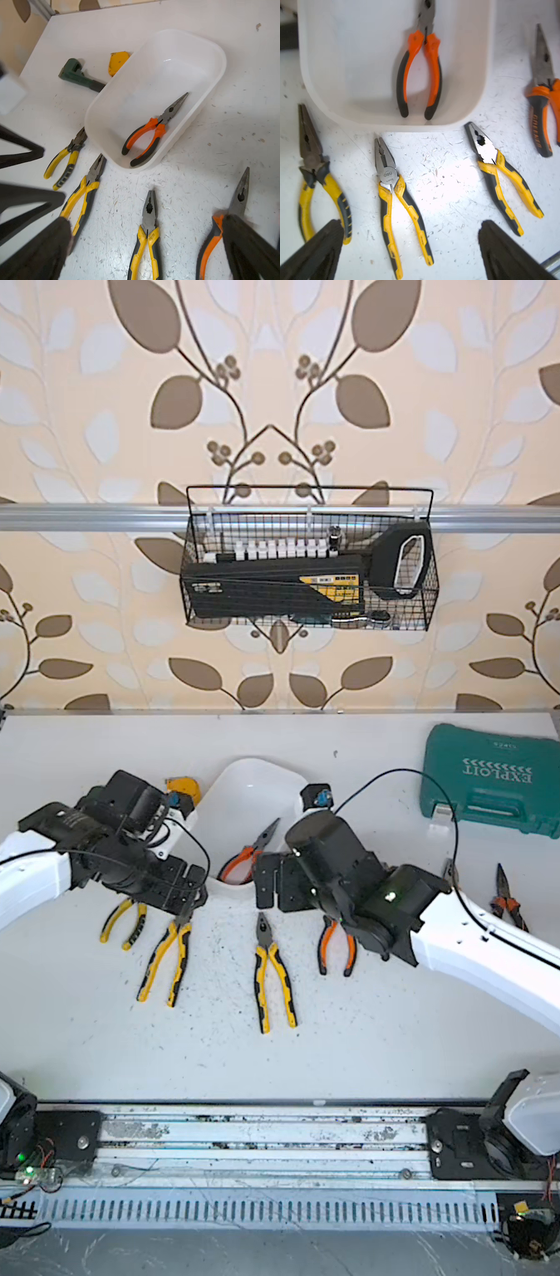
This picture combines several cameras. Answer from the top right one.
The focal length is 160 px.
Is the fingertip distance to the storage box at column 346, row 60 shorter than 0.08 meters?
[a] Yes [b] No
b
